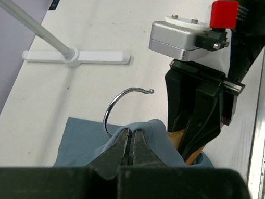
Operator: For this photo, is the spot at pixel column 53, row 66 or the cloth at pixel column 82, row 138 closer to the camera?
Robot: cloth at pixel column 82, row 138
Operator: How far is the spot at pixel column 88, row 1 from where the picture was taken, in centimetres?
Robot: 70.4
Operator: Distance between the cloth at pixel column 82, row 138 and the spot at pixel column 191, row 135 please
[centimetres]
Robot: 35.7
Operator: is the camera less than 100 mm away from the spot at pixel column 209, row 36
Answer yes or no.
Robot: No
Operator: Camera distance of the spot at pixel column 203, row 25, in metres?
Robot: 0.158
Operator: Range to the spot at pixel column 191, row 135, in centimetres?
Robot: 22.8
